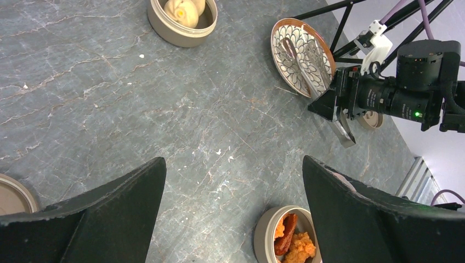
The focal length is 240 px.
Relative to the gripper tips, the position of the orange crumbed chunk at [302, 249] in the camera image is lower.
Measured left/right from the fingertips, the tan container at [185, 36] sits 8.1 cm to the left.
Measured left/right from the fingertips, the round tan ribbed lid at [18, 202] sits 23.7 cm to the left.
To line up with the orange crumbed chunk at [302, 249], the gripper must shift right.
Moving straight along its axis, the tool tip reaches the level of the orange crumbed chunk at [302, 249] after 1.8 cm.
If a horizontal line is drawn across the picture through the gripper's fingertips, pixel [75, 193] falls below it.
